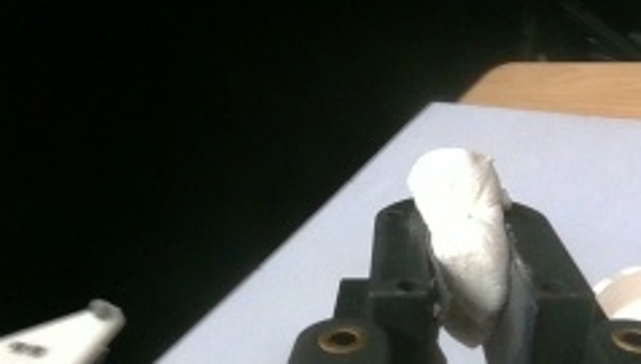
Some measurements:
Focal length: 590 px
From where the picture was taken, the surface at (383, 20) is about 1.293 meters away.
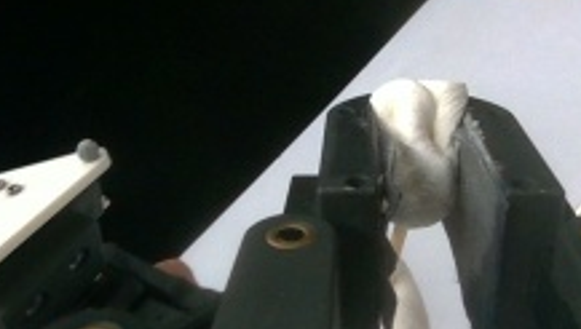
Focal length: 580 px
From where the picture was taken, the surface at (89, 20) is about 1.075 meters away.
